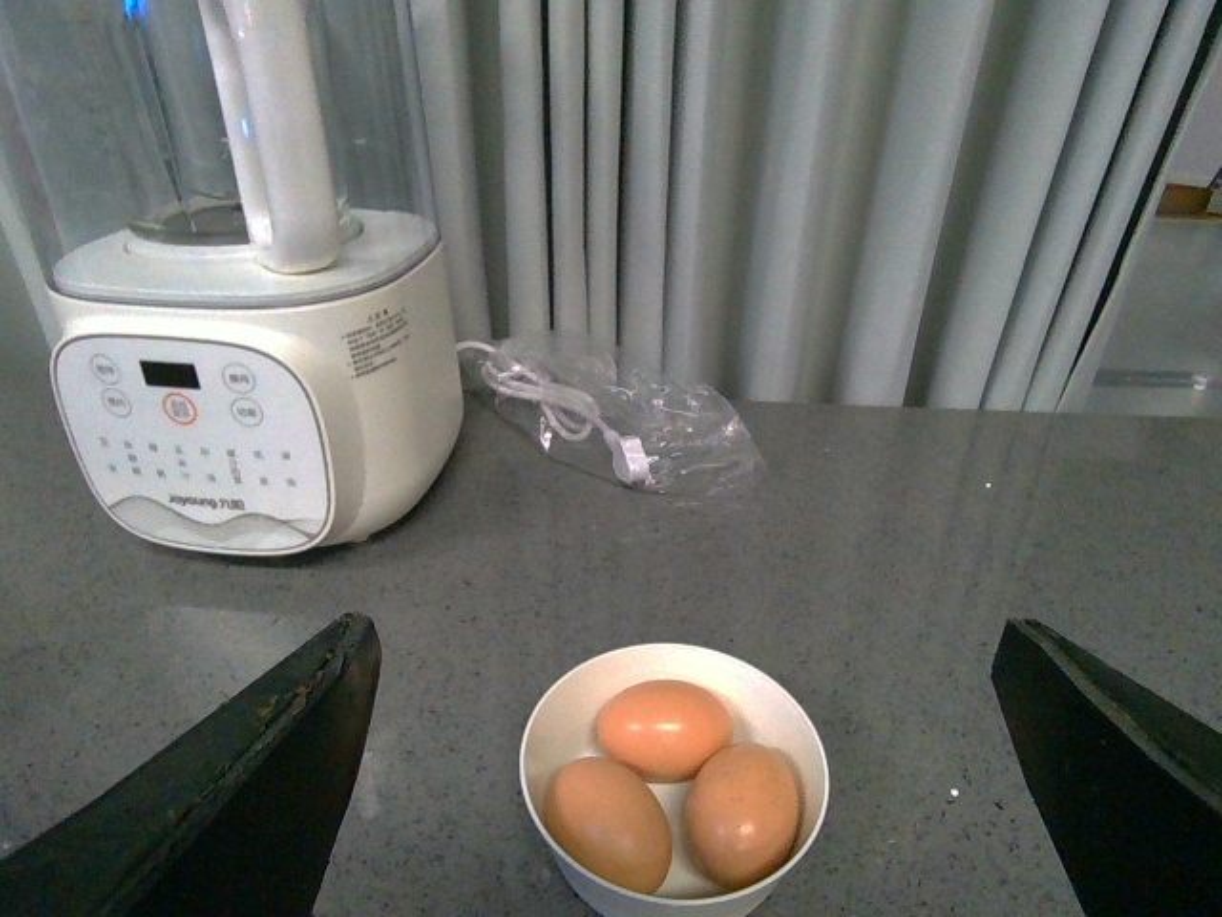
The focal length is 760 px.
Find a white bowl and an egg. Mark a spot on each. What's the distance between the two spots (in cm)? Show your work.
White bowl: pixel (770, 717), depth ≈ 31.9 cm
Egg: pixel (659, 726), depth ≈ 30.9 cm
Offset across the image ≈ 4.7 cm
Depth offset = 31.9 - 30.9 = 1.0 cm
Straight-line distance = sqrt(offset across the image^2 + depth offset^2) = sqrt(4.7^2 + 1.0^2) = 4.8 cm
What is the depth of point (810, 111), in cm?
55.2
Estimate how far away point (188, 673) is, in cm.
38.5
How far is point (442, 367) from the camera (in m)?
0.492
